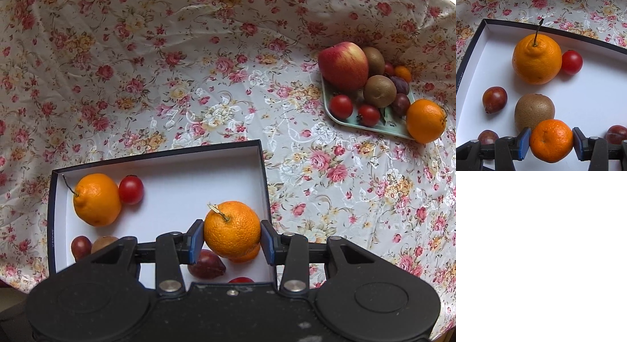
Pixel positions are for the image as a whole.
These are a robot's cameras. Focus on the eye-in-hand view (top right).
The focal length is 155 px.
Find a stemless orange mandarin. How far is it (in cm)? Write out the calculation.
Location: (551, 140)
Endpoints: (536, 125), (566, 156)
Apparent size = sqrt((566 - 536)**2 + (156 - 125)**2) = 43 px
Real size ~ 3.8 cm
Depth = focal length * real size / apparent size = 155 * 3.8 / 43 = 13.7 cm
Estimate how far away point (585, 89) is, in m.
0.234
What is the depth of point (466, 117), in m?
0.217
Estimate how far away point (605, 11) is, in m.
0.274
